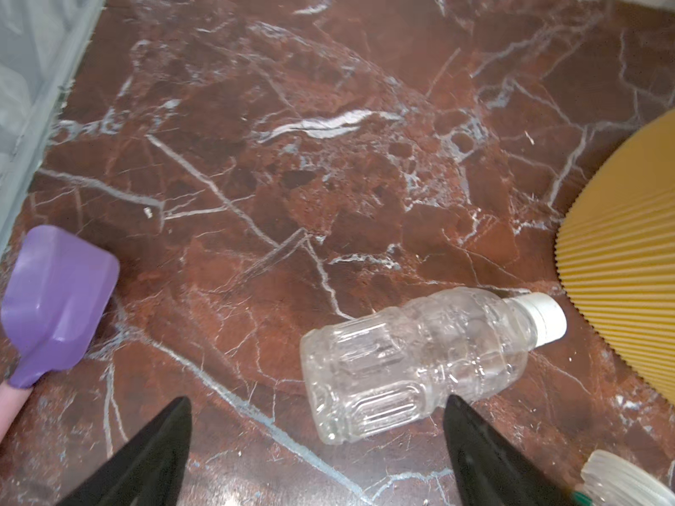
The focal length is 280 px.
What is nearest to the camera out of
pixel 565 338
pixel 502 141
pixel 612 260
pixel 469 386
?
pixel 469 386

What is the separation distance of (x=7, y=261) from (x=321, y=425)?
26.1 centimetres

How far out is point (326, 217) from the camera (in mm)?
229

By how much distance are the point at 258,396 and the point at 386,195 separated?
17.5cm

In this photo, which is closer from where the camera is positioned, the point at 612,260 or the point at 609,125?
the point at 612,260

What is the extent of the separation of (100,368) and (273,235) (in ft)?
0.504

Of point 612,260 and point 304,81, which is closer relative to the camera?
point 612,260

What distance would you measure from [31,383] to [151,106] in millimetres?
214

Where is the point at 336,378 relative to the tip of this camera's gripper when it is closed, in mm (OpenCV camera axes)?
(6, 14, 64)

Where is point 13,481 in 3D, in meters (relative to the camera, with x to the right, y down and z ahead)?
(-0.220, 0.145, 0.177)

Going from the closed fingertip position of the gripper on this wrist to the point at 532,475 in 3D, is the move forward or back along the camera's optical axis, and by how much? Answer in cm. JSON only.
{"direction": "back", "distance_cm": 2.8}

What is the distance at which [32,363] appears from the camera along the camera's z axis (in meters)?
0.181

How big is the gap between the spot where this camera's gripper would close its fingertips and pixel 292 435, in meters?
0.130

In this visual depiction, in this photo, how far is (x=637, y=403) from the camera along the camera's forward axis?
0.752ft

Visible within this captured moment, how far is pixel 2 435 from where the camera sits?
6.76 inches

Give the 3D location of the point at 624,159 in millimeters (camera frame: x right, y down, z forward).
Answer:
(215, -66, 231)

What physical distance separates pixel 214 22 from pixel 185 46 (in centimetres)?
3.4

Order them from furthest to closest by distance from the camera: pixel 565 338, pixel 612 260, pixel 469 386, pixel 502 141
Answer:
pixel 502 141 → pixel 565 338 → pixel 612 260 → pixel 469 386

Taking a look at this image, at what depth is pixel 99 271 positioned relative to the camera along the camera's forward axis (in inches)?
7.14

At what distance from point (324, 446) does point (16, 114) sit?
40.2 centimetres

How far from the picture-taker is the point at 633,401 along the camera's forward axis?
22.9cm

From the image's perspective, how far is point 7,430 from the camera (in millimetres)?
181

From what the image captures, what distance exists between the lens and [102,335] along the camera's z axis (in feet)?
0.647

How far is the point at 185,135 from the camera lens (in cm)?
22.9

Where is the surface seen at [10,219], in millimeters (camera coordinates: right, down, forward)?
(-261, -25, 207)

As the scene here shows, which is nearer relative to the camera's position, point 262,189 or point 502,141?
point 262,189

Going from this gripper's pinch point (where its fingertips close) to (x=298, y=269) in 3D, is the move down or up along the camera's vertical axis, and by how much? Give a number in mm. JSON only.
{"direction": "up", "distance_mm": 39}
